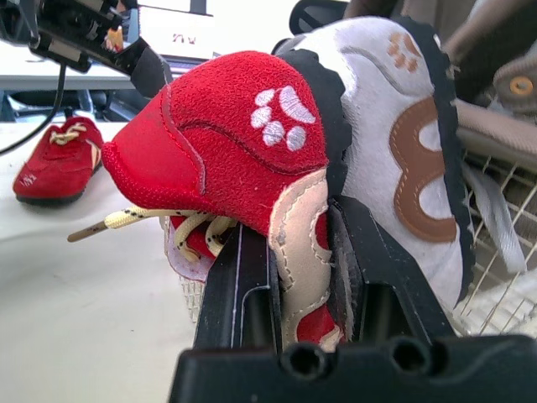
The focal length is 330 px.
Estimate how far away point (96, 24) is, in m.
0.222
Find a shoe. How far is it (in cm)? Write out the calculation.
Position in the image: (60, 167)
Edge pixels: (35, 148), (87, 181)
Size in pixels = √((87 - 35)² + (181 - 148)²) = 62 px
Real size ≈ 7.1 cm
Distance = focal length × real size / size in pixels = 330 × 7.1 / 62 = 37.8 cm
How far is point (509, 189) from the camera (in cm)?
13.6
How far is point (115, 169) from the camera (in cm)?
8.1
